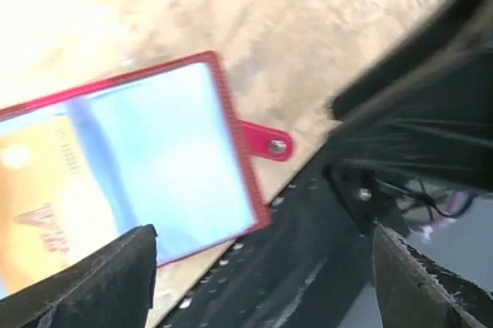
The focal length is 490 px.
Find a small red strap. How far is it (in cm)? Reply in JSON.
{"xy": [272, 144], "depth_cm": 31.1}
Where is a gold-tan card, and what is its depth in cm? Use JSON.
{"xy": [35, 203], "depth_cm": 21.8}
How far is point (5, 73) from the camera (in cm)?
21.9
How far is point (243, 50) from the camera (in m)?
0.312
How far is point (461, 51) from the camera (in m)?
0.183
